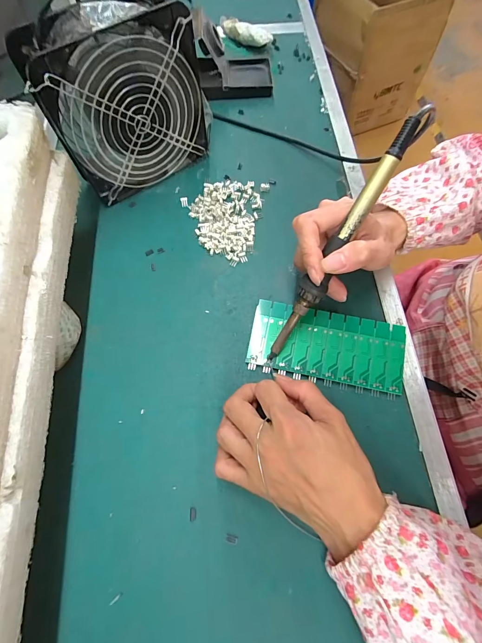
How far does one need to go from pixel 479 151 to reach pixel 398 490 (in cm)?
33.6

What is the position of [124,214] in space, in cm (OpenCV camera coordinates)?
(-13.6, -12.4, 35.8)

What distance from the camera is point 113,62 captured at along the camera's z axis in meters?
0.258

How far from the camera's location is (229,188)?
1.203ft

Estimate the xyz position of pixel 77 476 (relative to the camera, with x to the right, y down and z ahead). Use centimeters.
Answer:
(-13.5, 12.8, 25.4)

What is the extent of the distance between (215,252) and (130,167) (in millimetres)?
133

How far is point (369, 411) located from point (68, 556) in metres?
0.267

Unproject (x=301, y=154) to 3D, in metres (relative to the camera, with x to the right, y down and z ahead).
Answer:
(0.077, -0.212, 0.391)

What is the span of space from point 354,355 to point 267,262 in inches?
5.22

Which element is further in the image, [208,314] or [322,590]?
[208,314]

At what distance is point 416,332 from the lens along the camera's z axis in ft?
1.314

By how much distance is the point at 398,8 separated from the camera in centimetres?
110.3

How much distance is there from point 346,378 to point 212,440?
5.11 inches

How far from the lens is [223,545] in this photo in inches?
9.08

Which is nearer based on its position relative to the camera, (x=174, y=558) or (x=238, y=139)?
(x=174, y=558)

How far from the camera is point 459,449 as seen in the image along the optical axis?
364 mm

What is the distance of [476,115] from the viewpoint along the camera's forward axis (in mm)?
1608

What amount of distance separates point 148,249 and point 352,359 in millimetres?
242

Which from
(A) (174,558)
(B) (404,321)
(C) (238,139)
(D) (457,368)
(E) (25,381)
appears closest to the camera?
(E) (25,381)

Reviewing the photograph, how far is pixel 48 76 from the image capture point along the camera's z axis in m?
0.241

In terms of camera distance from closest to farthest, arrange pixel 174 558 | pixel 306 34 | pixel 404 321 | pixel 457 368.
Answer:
pixel 174 558 → pixel 404 321 → pixel 457 368 → pixel 306 34

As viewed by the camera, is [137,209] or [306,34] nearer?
[137,209]

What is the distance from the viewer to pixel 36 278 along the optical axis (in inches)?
8.90
